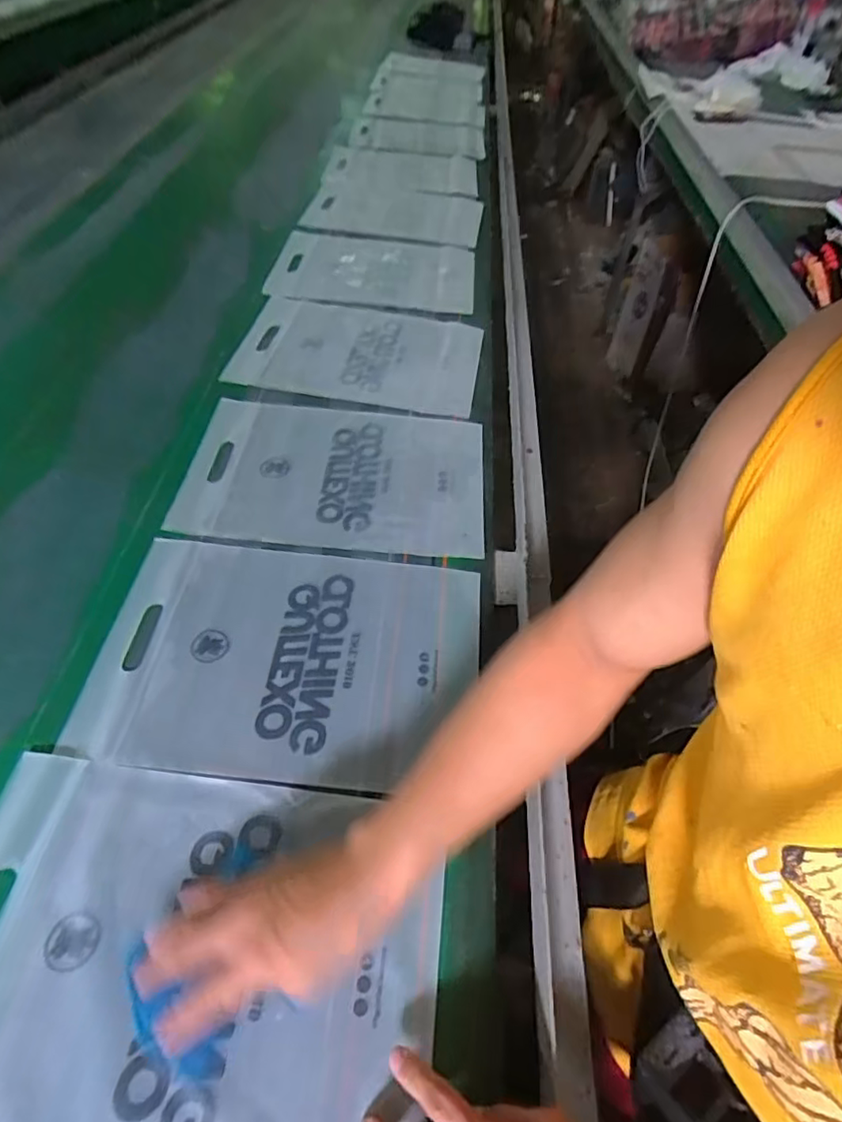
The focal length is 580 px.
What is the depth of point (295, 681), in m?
0.583
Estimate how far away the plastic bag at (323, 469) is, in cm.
74.5
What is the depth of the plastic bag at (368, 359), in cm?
90.0
